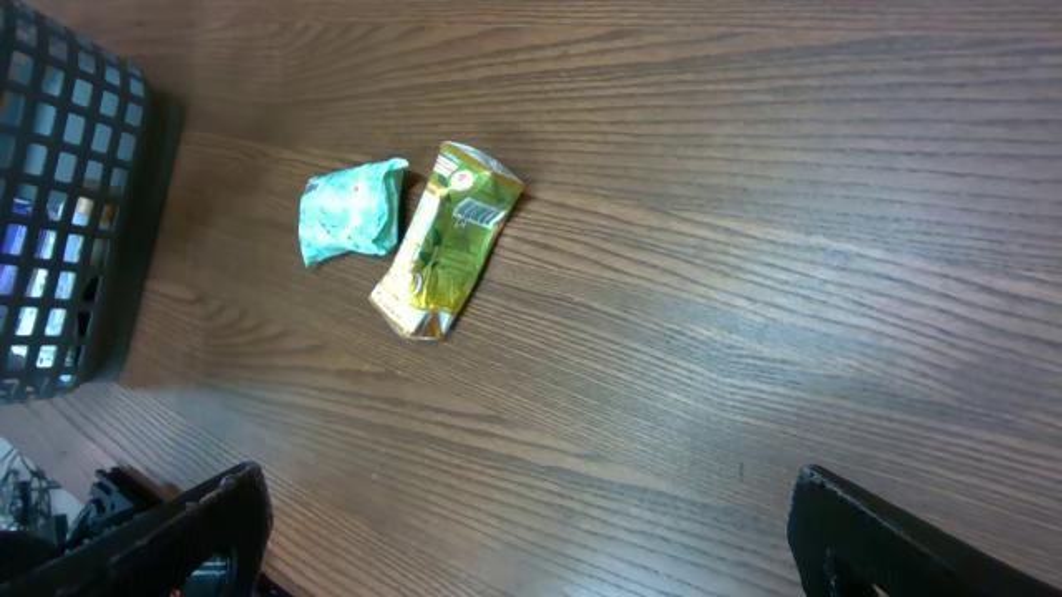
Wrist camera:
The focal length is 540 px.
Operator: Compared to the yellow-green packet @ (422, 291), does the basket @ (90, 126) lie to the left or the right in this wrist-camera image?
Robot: left
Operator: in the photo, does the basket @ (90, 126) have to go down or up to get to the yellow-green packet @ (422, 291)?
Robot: down
